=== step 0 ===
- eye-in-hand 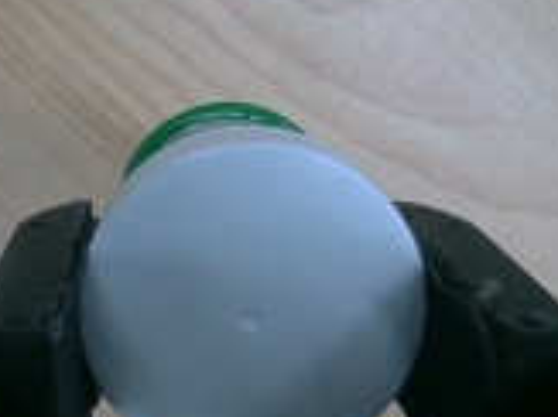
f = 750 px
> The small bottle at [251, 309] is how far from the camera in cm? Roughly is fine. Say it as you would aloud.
nine centimetres
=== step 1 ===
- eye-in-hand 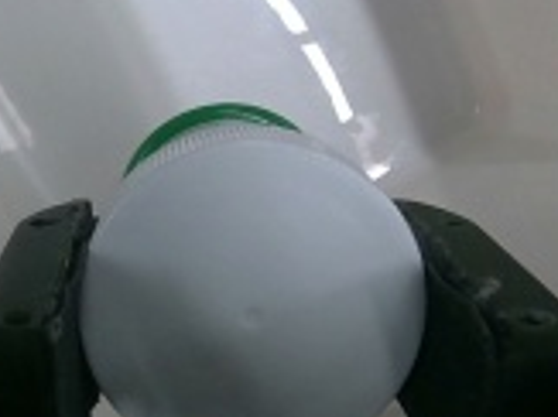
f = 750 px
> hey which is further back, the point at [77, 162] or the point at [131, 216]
the point at [77, 162]
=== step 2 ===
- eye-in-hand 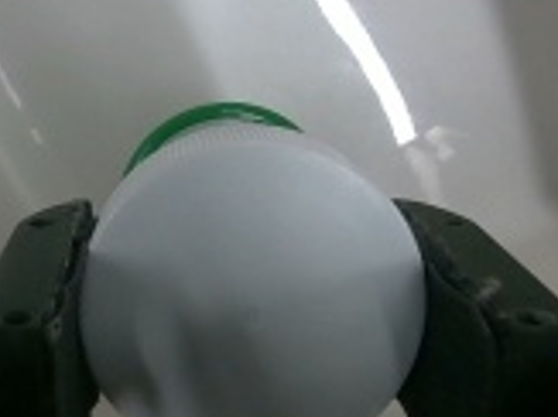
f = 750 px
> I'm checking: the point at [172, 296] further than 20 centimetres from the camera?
no
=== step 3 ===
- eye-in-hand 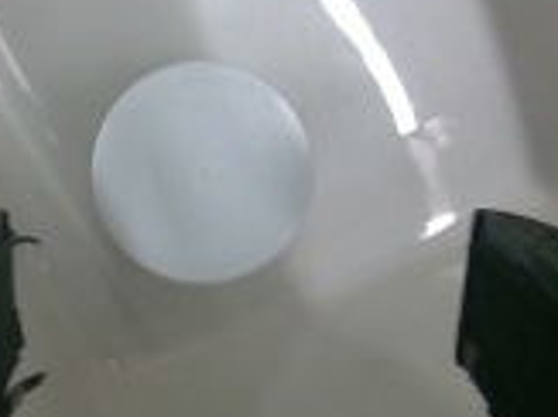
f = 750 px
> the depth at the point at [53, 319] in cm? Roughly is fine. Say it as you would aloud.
eighteen centimetres
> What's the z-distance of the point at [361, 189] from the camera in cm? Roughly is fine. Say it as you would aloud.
nineteen centimetres
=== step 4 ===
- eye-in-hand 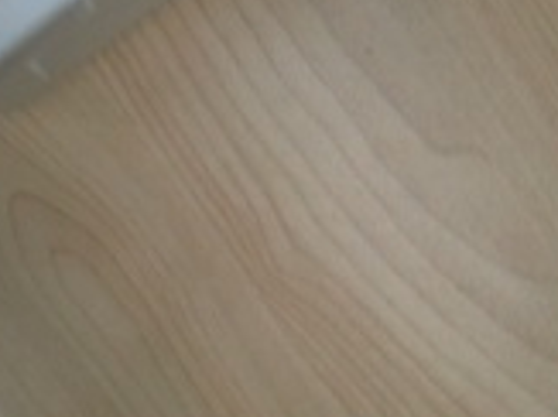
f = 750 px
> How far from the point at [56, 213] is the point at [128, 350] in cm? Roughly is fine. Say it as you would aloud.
five centimetres
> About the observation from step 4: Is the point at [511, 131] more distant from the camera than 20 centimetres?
yes
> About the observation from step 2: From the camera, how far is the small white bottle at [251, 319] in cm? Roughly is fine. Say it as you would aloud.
nine centimetres
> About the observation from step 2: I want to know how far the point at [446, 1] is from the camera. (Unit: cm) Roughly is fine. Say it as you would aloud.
seventeen centimetres
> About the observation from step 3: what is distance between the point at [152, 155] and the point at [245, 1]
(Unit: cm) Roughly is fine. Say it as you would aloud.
four centimetres
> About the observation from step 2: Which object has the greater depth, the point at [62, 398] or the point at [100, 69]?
the point at [100, 69]
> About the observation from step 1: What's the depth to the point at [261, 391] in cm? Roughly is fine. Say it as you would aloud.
nine centimetres
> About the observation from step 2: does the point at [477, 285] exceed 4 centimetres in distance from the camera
yes
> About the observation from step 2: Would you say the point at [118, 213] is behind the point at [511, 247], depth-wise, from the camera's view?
no
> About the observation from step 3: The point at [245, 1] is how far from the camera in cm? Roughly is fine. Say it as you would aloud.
eighteen centimetres
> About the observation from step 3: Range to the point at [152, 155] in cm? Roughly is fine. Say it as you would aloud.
eighteen centimetres
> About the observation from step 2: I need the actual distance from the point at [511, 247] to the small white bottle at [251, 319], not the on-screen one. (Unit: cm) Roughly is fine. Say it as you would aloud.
eleven centimetres
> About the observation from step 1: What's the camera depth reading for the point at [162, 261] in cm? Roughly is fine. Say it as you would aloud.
eight centimetres
